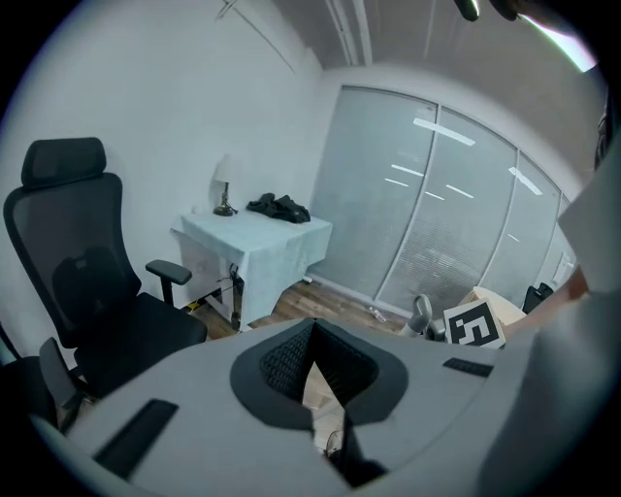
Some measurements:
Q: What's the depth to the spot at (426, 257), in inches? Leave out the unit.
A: 52.7
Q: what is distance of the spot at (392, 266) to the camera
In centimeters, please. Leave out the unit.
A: 148.2
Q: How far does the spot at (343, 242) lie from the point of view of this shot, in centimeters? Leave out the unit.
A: 164.0
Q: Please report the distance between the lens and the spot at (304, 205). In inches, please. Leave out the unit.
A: 65.2
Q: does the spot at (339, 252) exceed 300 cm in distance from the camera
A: nope
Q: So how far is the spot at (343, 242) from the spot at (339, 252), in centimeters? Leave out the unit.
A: 14.2
